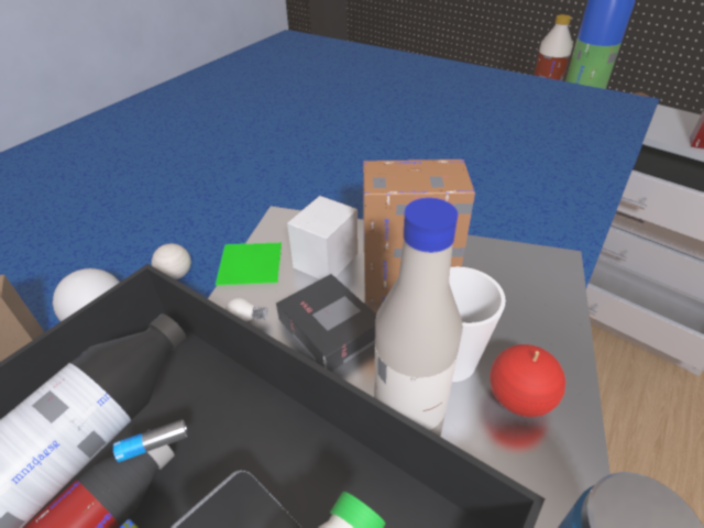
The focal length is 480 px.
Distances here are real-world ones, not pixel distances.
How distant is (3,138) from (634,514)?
0.99 metres

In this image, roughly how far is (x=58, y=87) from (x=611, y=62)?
43.58 inches

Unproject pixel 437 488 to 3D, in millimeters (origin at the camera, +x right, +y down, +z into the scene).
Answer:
(66, 175, 373)

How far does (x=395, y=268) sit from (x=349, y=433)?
17.4 centimetres

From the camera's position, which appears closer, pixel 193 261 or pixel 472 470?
pixel 472 470

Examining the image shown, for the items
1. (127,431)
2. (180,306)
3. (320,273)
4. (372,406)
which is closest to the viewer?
(372,406)

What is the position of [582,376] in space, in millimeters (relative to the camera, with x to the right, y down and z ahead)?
(221, 108, 457)

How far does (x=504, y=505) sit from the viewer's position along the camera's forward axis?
1.073 ft

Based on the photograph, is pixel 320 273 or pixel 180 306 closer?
pixel 180 306

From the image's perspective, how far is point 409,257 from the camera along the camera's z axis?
0.28m

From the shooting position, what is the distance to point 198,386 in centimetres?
45.4

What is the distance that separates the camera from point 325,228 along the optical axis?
0.53m

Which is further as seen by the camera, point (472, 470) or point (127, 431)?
point (127, 431)

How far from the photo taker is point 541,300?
1.746 ft

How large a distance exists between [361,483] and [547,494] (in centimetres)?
14.7

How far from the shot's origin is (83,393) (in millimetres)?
338

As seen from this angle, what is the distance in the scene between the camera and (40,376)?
0.42m

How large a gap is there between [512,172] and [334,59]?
1.910 ft

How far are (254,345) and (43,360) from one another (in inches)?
7.22

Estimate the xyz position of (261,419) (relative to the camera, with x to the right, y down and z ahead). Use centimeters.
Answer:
(-8.1, 13.9, 42.7)

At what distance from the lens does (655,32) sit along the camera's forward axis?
1934 millimetres

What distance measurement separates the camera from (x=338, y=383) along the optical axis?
0.37m

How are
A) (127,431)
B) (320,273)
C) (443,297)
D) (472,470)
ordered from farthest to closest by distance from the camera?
1. (320,273)
2. (127,431)
3. (472,470)
4. (443,297)
